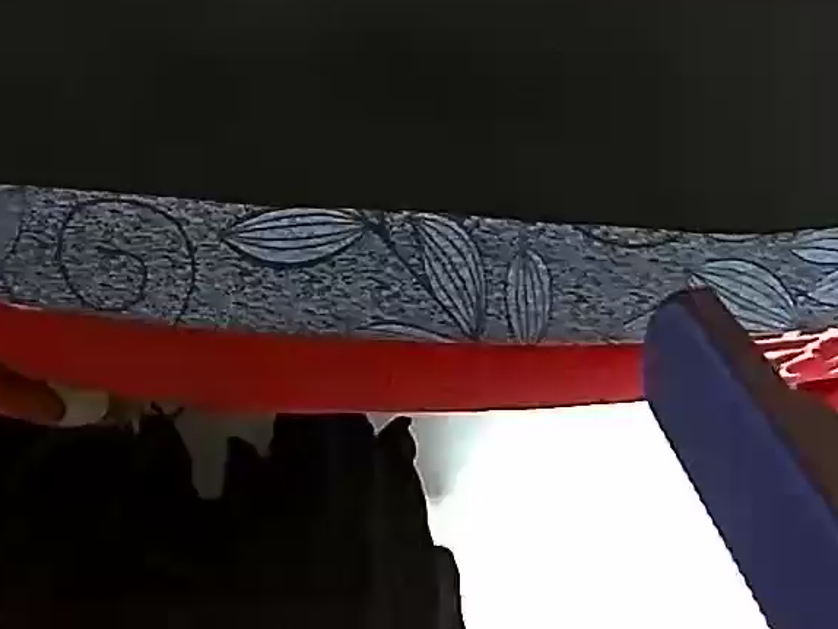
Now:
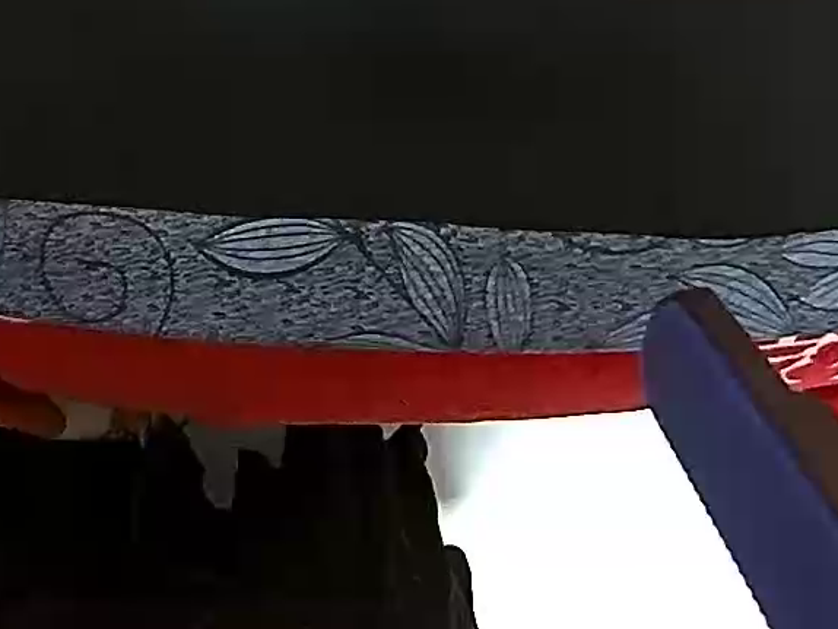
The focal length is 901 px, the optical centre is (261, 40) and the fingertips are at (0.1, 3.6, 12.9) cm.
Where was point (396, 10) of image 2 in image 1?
[420, 2]
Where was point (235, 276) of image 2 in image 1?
[257, 265]
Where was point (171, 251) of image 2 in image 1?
[193, 240]
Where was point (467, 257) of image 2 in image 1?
[489, 249]
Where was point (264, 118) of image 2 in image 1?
[288, 108]
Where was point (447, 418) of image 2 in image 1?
[457, 408]
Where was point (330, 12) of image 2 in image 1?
[355, 2]
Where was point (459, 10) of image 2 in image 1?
[483, 4]
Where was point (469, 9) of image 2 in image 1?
[493, 2]
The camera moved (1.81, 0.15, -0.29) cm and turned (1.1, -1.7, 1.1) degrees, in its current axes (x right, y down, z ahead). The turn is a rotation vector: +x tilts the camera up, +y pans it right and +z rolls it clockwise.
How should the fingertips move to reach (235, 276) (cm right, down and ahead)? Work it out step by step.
Match in image 1: (257, 265)
Lens distortion: small
Corrected for the turn = (257, 265) rotated by (-1.1, 1.7, -1.1) degrees = (288, 283)
Disparity in x = 288 - 235 = 53 px
Pixels from centre = 288 - 261 = 27 px
Depth = (focal length * move right - pixels from centre * move ahead) / disparity = (901 * 1.81 - 27 * (-0.29)) / 53 = (1630.81 - (-7.83)) / 53 = 1638.64 / 53 = 30.9 cm
Right of the camera ~ -0.9 cm
Down from the camera ~ 8.3 cm
From the fingertips = (right, down, depth) - fingertips = (-0.9, 8.3, 30.9) - (0.1, 3.6, 12.9) = (-1.0, 4.7, 18.0) cm
Between the fingers? no
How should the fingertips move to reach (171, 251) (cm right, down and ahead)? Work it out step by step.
Match in image 1: (193, 240)
Lens distortion: small
Corrected for the turn = (193, 240) rotated by (-1.1, 1.7, -1.1) degrees = (224, 259)
Disparity in x = 224 - 171 = 53 px
Pixels from centre = 224 - 261 = -37 px
Depth = (focal length * move right - pixels from centre * move ahead) / disparity = (901 * 1.81 - (-37) * (-0.29)) / 53 = (1630.81 - 10.73) / 53 = 1620.08 / 53 = 30.6 cm
Right of the camera = (x - centre x) * depth / focal length = (171 - 261) * 30.6 / 901 = -3.1 cm
Down from the camera = (y - centre y) * depth / focal length = (251 - 40) * 30.6 / 901 = 7.2 cm
From the fingertips = (right, down, depth) - fingertips = (-3.1, 7.2, 30.6) - (0.1, 3.6, 12.9) = (-3.2, 3.6, 17.7) cm
Between the fingers? no
